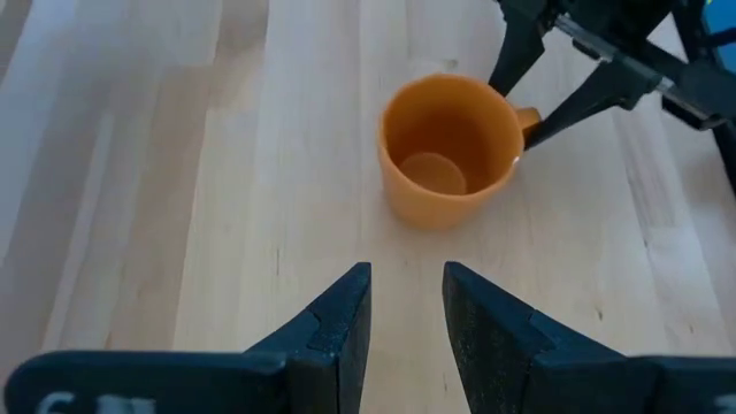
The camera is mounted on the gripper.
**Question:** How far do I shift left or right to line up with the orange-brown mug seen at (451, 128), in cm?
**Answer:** Right 5.0 centimetres

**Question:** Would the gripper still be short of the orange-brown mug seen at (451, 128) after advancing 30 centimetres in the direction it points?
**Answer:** No

